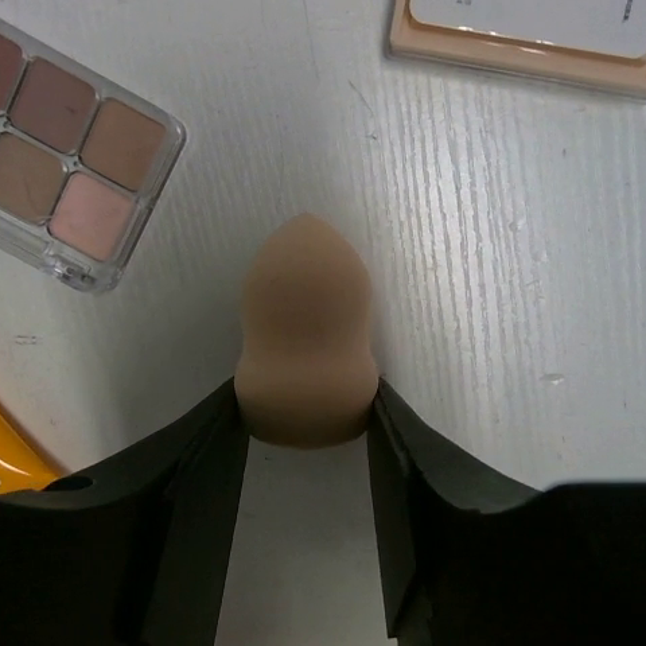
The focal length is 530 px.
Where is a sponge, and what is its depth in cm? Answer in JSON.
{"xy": [302, 303], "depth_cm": 12.0}
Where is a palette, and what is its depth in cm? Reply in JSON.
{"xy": [27, 128], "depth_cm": 13.7}
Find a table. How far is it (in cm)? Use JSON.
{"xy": [532, 284], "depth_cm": 14.4}
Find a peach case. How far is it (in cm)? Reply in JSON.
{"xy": [532, 34], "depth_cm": 12.4}
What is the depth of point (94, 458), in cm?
15.7
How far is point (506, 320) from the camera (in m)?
0.146
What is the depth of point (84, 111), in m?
0.136
